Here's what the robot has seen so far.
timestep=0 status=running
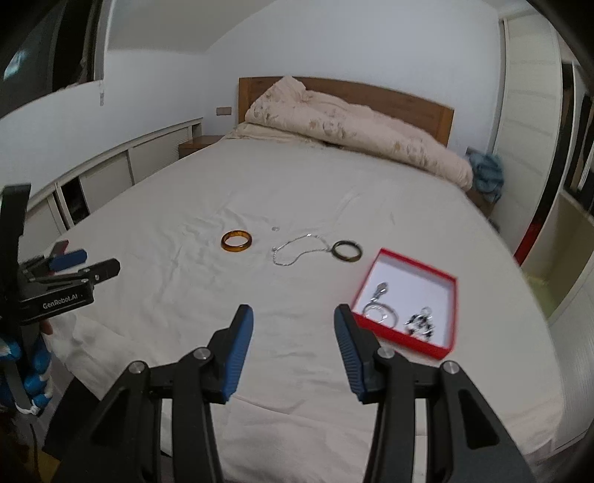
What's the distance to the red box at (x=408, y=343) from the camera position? 13.0 inches
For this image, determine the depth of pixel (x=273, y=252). 20.7 inches
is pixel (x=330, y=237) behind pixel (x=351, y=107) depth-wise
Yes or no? No
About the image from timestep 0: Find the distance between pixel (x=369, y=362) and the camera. 2.9 inches
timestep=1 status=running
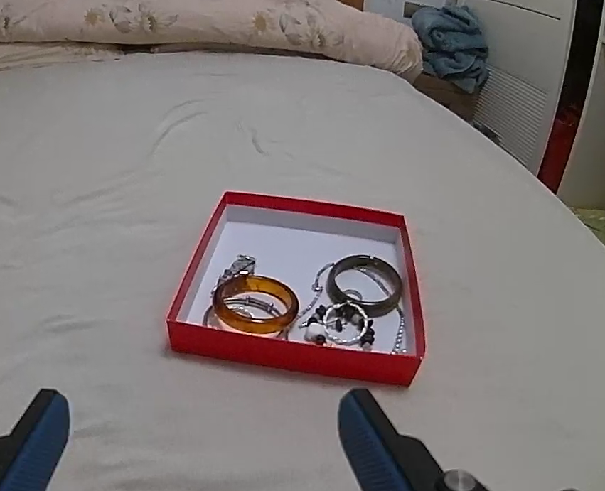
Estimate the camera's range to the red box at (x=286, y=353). 12.7 inches
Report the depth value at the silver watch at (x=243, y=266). 16.8 inches
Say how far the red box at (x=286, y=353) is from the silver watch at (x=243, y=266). 5.1 inches
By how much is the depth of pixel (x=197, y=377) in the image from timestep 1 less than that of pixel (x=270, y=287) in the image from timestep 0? 4.9 inches
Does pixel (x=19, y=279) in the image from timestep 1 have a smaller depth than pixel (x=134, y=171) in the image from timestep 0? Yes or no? Yes
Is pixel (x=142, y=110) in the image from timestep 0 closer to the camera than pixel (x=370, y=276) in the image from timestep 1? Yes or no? No
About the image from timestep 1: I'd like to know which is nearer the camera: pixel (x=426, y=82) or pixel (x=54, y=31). Pixel (x=54, y=31)
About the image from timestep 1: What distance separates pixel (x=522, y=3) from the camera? 53.9 inches
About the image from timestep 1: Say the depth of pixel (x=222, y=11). 49.8 inches
